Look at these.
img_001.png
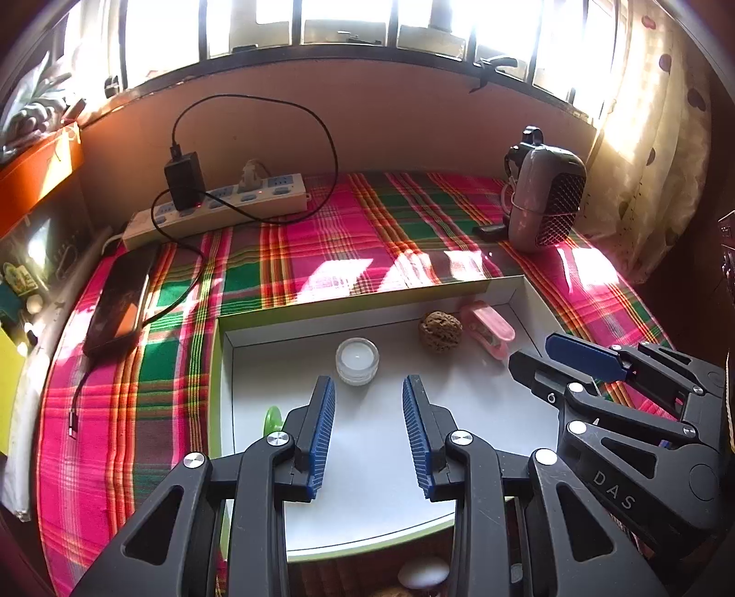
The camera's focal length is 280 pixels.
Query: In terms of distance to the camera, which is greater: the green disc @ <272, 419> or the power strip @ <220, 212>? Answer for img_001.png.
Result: the power strip
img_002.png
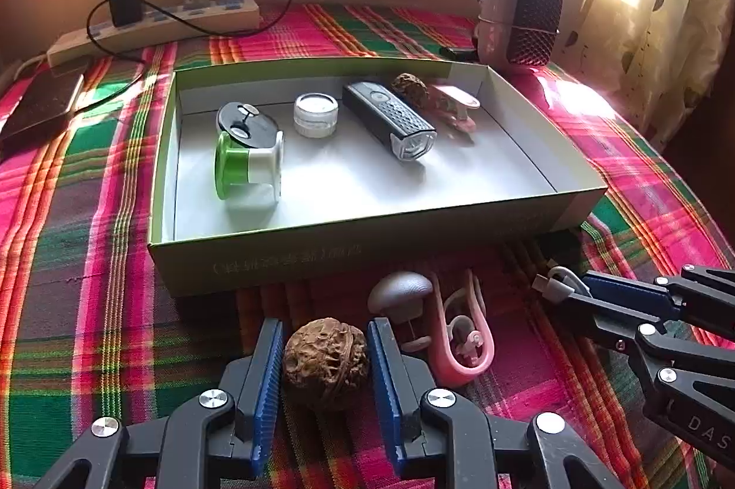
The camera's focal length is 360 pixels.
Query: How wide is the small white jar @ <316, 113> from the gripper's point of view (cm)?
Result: 2.7 centimeters
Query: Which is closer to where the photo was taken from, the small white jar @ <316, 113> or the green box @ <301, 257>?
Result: the green box
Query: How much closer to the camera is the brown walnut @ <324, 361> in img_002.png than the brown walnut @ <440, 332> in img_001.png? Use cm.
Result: 8.2 centimeters
